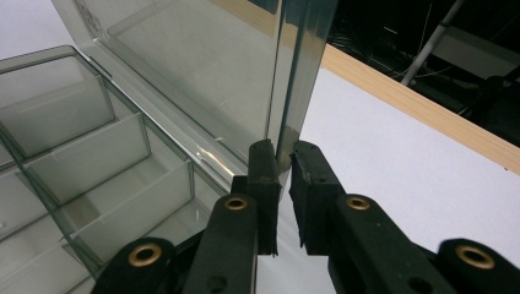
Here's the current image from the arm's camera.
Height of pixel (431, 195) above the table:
0.0 cm
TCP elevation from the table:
7.5 cm
